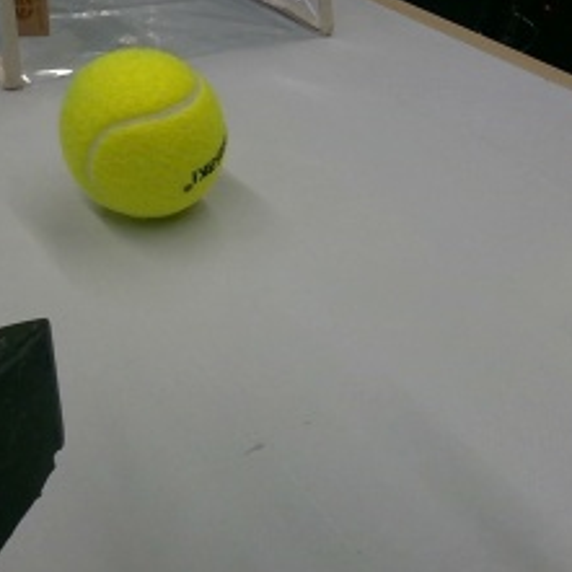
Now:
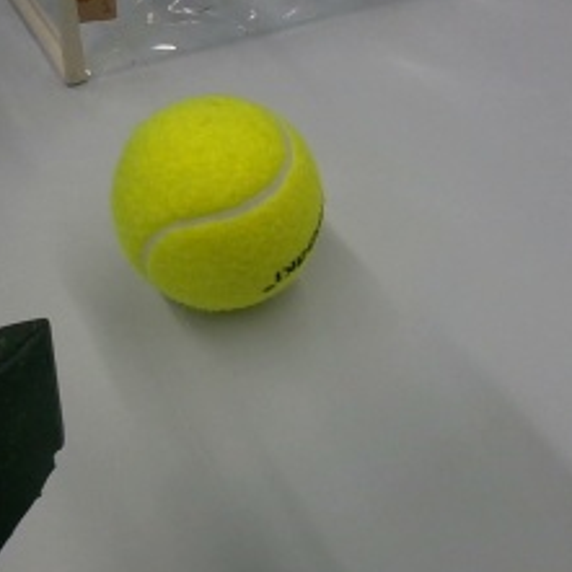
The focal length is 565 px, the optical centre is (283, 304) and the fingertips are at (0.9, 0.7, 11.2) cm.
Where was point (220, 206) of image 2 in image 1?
[148, 110]
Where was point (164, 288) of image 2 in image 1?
[103, 193]
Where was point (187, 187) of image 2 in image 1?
[123, 97]
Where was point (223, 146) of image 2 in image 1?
[149, 70]
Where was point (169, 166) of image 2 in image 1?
[108, 85]
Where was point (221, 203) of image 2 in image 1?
[149, 107]
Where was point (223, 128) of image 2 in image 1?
[149, 60]
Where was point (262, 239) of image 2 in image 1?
[181, 138]
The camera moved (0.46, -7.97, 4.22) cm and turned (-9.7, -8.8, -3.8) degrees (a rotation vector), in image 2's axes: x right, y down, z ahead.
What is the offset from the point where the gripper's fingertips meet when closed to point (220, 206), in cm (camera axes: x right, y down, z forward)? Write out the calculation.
Same point in image 1: (148, 110)
Lens distortion: small
Corrected for the turn = (148, 110) rotated by (9.7, 8.8, 3.8) degrees = (247, -5)
Parallax in y = -5 - 206 = -211 px
Pixels from centre = -5 - 304 = -309 px
Depth = (focal length * move down - pixels from centre * move ahead) / parallax = (565 * (-7.97) - (-309) * 4.22) / (-211) = (-4503.05 - (-1303.98)) / (-211) = -3199.07 / (-211) = 15.2 cm
Right of the camera = (x - centre x) * depth / focal length = (220 - 283) * 15.2 / 565 = -1.7 cm
Down from the camera = (y - centre y) * depth / focal length = (206 - 304) * 15.2 / 565 = -2.6 cm
Offset = (right, down, depth) - fingertips = (-1.7, -2.6, 15.2) - (0.9, 0.7, 11.2) = (-2.6, -3.3, 4.0) cm
Between the fingers? no
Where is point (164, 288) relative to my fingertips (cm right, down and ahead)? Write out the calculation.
Same point in image 1: (103, 193)
Lens distortion: small
Corrected for the turn = (103, 193) rotated by (9.7, 8.8, 3.8) degrees = (199, 86)
Parallax in y = 86 - 288 = -202 px
Pixels from centre = 86 - 304 = -218 px
Depth = (focal length * move down - pixels from centre * move ahead) / parallax = (565 * (-7.97) - (-218) * 4.22) / (-202) = (-4503.05 - (-919.96)) / (-202) = -3583.09 / (-202) = 17.7 cm
Right of the camera = (x - centre x) * depth / focal length = (164 - 283) * 17.7 / 565 = -3.7 cm
Down from the camera = (y - centre y) * depth / focal length = (288 - 304) * 17.7 / 565 = -0.5 cm
Offset = (right, down, depth) - fingertips = (-3.7, -0.5, 17.7) - (0.9, 0.7, 11.2) = (-4.6, -1.2, 6.5) cm
Between the fingers? no
